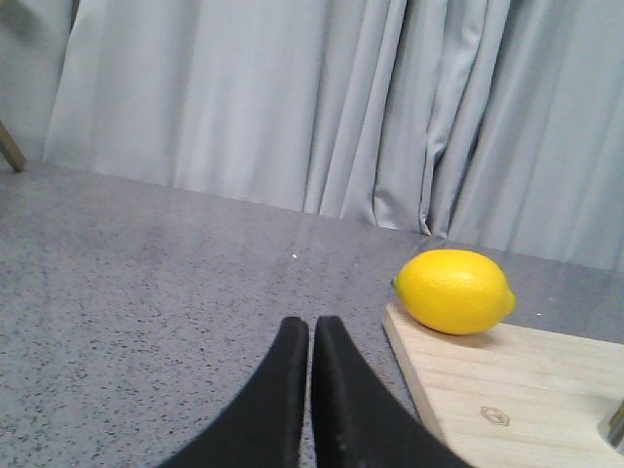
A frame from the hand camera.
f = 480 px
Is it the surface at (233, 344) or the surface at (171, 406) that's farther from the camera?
The surface at (233, 344)
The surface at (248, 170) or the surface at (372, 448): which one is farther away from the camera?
The surface at (248, 170)
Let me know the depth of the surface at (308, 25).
25.9 in
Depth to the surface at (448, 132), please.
27.4 in
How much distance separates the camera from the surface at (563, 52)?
28.9 in
